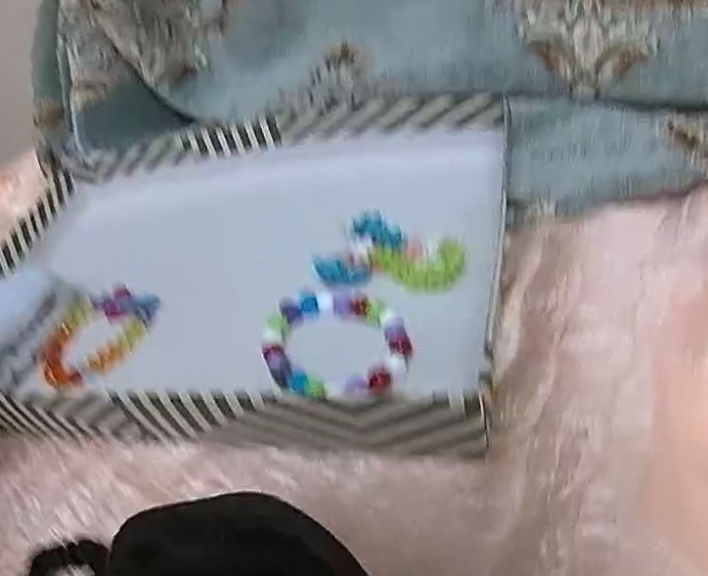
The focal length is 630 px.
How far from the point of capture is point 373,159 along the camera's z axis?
1.307 feet

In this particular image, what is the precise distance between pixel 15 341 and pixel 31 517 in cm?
11.5

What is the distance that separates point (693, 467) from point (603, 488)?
0.151 ft

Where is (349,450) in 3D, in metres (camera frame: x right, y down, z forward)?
(-0.002, 0.061, 0.233)

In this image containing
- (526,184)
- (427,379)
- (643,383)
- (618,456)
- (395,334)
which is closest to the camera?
(618,456)

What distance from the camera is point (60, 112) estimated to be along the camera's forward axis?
0.518 m

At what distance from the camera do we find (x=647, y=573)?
0.153 metres

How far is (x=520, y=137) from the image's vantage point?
14.53 inches

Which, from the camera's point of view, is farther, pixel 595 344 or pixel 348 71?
pixel 348 71

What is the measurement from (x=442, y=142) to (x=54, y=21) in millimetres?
362

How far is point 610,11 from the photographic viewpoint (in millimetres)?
341

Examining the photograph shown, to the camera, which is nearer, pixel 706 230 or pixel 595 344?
pixel 595 344

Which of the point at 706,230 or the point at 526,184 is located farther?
the point at 526,184

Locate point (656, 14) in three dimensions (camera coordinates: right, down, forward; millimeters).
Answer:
(179, -177, 329)

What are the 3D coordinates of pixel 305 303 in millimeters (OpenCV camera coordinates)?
(-23, 7, 305)

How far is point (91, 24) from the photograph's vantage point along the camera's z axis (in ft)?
1.517

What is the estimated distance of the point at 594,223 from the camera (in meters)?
0.302

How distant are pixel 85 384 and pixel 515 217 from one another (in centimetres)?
24.1

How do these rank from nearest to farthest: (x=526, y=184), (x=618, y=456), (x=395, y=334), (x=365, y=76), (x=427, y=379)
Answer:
(x=618, y=456)
(x=427, y=379)
(x=395, y=334)
(x=526, y=184)
(x=365, y=76)

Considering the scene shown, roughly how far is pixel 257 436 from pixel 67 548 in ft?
0.304

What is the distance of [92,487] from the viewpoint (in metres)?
0.252

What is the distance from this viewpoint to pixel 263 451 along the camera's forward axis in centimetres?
24.6

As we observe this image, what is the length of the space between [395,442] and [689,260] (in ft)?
0.551
